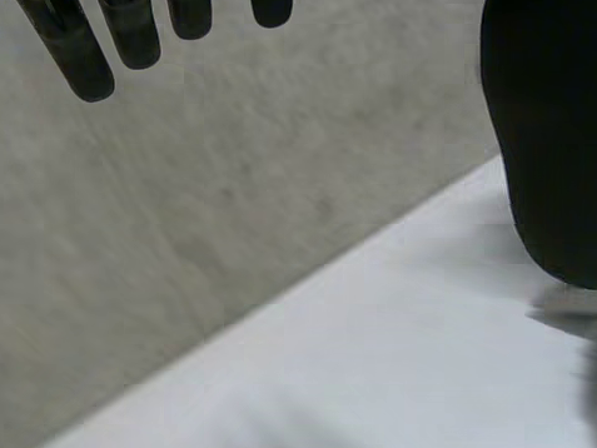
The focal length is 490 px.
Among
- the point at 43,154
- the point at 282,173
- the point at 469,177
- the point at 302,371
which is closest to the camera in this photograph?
the point at 302,371

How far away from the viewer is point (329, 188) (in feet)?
2.22

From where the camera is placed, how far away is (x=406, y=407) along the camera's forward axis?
31.8cm

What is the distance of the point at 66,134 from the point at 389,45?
0.46m

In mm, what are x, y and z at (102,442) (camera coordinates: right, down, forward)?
(-189, 210, 471)

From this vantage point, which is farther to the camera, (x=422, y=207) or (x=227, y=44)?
(x=422, y=207)

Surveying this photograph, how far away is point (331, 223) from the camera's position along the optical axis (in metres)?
0.68

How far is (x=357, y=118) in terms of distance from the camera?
693 mm

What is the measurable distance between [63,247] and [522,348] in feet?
1.51

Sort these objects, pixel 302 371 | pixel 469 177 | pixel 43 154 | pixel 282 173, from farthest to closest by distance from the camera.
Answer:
1. pixel 469 177
2. pixel 282 173
3. pixel 43 154
4. pixel 302 371

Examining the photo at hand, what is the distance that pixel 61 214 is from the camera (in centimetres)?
53.3

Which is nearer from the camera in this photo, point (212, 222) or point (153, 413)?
point (153, 413)

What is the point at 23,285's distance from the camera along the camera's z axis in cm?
51.8

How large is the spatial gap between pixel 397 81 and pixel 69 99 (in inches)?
17.66

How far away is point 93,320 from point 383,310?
0.32m

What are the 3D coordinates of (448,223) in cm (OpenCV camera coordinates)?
(18.3, -0.1, 60.5)

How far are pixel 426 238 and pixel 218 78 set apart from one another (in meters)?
0.32

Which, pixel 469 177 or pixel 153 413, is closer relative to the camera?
pixel 153 413

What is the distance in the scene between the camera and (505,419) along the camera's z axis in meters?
0.27

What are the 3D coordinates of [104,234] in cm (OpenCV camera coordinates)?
(-22.1, 1.2, 55.3)

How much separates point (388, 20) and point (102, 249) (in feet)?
1.67

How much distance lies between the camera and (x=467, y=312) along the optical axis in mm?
391

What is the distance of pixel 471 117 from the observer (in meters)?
0.78
